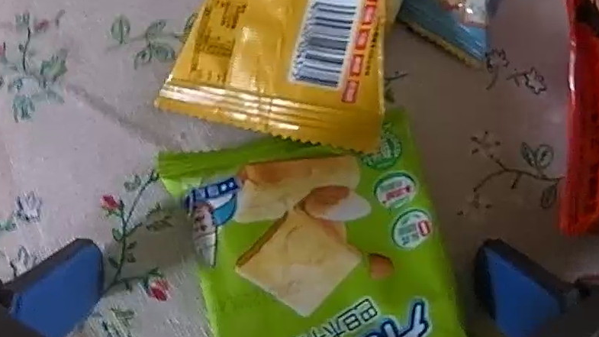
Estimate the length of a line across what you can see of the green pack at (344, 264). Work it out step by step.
True span ≈ 6.0 cm
Edges: (206, 302), (440, 239)
Span in pixels = sqrt((440 - 206)^2 + (302 - 239)^2) = 242 px
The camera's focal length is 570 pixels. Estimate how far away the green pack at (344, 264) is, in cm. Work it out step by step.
Depth = focal length * true span / span in pixels = 570 * 6.0 / 242 = 14.1 cm
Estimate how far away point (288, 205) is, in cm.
14.3
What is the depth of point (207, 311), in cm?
14.3
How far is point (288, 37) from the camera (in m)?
0.163
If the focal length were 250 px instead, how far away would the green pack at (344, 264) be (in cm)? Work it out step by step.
Depth = focal length * true span / span in pixels = 250 * 6.0 / 242 = 6.2 cm
